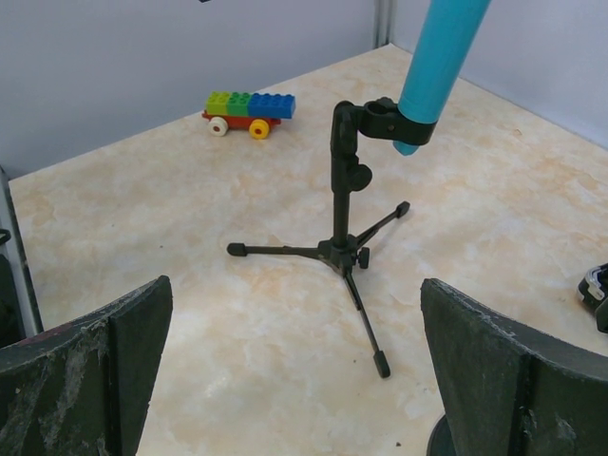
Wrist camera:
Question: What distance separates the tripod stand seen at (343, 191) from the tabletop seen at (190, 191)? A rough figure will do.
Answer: 266 millimeters

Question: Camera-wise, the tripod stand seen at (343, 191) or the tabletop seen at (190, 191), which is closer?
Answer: the tripod stand

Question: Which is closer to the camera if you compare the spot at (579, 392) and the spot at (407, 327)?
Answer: the spot at (579, 392)

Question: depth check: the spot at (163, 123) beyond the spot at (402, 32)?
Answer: no

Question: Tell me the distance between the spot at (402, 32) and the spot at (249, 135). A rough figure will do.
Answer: 416 millimeters

